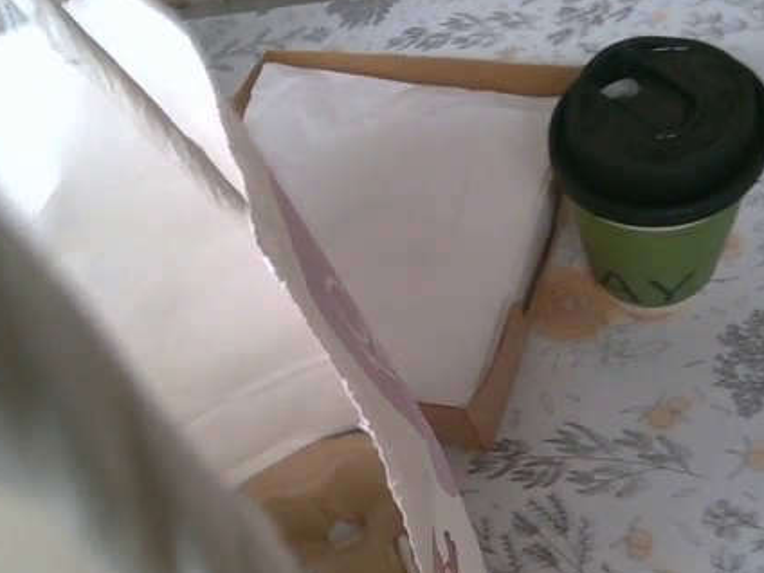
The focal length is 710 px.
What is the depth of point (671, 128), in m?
0.27
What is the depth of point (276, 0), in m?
0.58
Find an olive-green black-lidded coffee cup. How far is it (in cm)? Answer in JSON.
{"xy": [663, 127], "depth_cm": 27.2}
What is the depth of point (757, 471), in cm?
32.3
